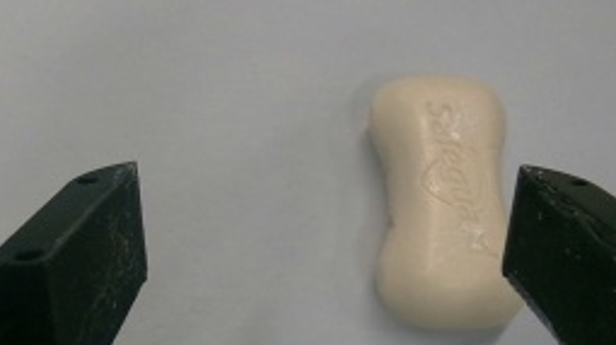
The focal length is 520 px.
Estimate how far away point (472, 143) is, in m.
0.180
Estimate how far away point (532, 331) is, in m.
0.193
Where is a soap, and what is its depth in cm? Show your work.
Pixel: (438, 196)
Edge pixels: (429, 75), (452, 329)
Apparent size = sqrt((452 - 429)^2 + (329 - 75)^2) = 255 px
Real size: about 9.0 cm
Depth = focal length * real size / apparent size = 520 * 9.0 / 255 = 18.4 cm
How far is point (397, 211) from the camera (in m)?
0.180
